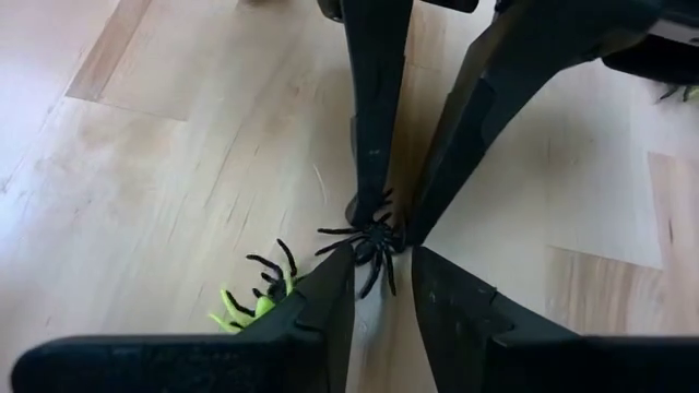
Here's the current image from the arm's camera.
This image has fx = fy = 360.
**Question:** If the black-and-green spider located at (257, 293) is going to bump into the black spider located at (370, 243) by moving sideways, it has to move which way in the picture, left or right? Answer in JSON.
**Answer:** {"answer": "right"}

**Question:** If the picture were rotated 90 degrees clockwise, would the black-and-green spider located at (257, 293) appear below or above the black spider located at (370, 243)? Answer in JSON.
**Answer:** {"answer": "above"}

